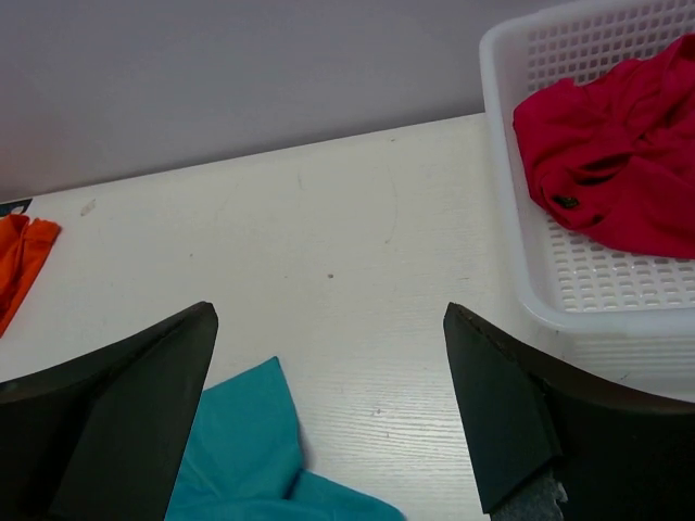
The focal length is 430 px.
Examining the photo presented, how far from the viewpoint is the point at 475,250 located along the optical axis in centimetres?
43.9

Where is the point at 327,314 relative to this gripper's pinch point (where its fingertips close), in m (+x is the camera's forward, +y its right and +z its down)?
(0.305, -0.015, 0.034)

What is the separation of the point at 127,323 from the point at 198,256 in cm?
12.1

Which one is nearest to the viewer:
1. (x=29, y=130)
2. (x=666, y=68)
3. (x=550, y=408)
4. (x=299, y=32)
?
(x=550, y=408)

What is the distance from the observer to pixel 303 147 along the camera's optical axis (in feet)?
1.973

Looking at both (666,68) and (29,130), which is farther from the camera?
(29,130)

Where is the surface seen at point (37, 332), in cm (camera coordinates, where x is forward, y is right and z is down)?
(58.0, -42.8, 9.1)

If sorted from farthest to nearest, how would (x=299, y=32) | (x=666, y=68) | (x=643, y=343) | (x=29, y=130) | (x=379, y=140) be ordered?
(x=29, y=130), (x=379, y=140), (x=299, y=32), (x=666, y=68), (x=643, y=343)

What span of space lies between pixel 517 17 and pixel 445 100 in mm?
119

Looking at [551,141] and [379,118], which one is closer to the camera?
[551,141]

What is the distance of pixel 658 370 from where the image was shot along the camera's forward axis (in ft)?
1.096

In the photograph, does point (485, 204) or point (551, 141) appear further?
point (485, 204)

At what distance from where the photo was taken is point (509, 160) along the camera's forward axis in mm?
360

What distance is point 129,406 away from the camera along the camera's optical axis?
0.090 m

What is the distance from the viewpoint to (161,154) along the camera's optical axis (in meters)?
0.649

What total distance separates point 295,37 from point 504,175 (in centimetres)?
29.1

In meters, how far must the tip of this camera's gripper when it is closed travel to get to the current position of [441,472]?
0.261

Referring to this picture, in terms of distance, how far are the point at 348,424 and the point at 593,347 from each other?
0.224 meters

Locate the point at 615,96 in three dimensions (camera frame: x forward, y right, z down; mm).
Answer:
(410, 260, -167)

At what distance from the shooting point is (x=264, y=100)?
1.807 ft

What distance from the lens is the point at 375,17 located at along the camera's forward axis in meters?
0.451

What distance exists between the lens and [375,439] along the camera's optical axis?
375mm

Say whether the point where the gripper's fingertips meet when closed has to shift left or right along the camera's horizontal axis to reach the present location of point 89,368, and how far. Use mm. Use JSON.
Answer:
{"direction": "left", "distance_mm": 46}

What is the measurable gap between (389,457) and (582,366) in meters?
0.180

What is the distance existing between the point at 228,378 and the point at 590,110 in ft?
1.487

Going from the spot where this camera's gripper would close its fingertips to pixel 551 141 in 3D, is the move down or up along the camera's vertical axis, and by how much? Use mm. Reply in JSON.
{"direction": "up", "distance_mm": 139}

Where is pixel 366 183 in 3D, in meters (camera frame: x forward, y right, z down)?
(0.531, 0.023, -0.104)
